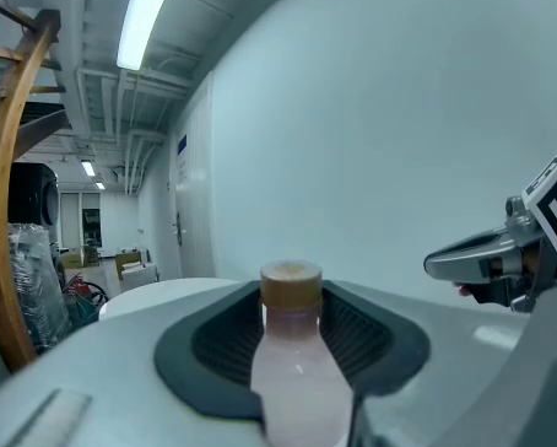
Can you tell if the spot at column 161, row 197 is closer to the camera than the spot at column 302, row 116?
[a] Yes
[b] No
b
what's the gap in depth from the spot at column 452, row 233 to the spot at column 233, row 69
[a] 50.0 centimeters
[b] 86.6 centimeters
a
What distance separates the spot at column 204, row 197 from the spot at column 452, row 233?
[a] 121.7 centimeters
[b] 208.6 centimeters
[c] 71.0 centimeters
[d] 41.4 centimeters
a
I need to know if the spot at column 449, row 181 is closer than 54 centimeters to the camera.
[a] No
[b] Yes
b
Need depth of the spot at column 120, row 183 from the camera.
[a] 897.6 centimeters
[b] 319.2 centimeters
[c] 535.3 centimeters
b
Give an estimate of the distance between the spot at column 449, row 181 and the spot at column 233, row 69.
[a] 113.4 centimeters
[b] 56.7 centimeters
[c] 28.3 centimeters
a
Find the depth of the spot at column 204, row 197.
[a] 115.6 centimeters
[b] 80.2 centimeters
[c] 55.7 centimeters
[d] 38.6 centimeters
a
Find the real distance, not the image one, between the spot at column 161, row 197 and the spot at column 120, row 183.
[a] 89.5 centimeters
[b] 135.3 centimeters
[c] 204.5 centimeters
c
